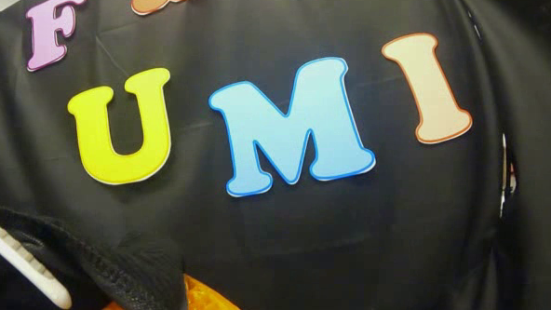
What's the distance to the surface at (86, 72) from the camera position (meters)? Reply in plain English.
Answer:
The distance between the lens and the surface at (86, 72) is 0.700 m.
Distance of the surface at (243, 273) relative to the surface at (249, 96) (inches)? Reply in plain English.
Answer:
The Euclidean distance from the surface at (249, 96) to the surface at (243, 273) measures 18.3 in.
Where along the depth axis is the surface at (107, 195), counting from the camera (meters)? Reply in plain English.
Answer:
The distance from the camera to the surface at (107, 195) is 0.643 m.
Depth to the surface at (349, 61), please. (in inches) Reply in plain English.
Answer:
The surface at (349, 61) is at a depth of 27.8 in.
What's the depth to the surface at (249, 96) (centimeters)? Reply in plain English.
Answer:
The camera is separated from the surface at (249, 96) by 69.0 cm.
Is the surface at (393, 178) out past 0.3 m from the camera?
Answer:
Yes
